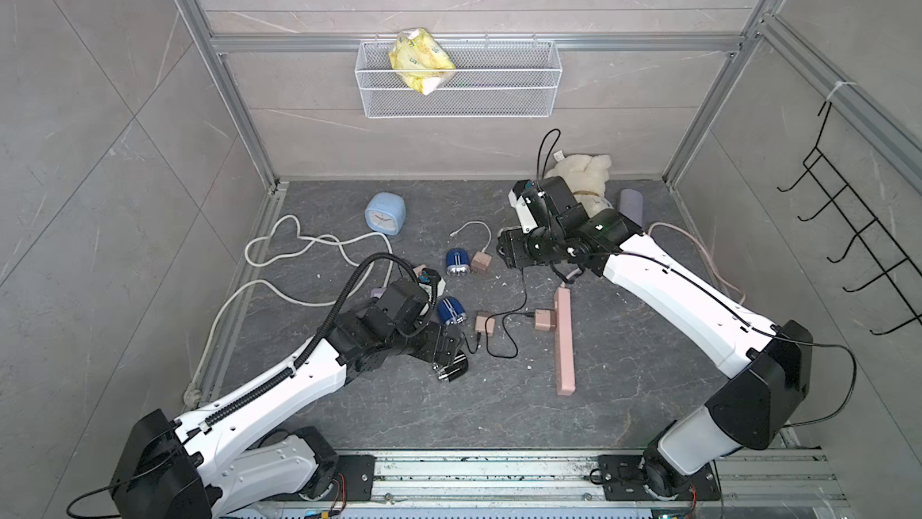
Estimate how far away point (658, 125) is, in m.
1.128
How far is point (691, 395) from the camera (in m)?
0.850
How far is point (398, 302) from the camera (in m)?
0.596
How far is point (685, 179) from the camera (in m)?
1.237
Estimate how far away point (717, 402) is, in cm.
47.0
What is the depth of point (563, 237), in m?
0.585
